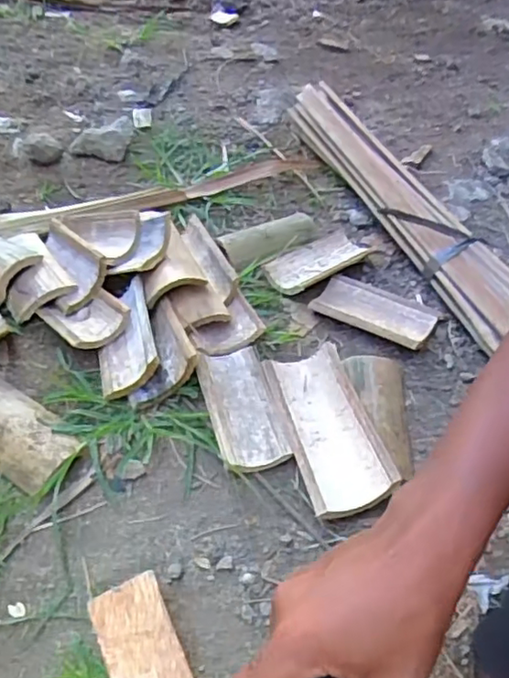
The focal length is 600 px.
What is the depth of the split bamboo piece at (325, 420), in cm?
55.6
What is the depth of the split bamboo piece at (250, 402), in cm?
56.5
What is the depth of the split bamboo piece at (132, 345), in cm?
59.2
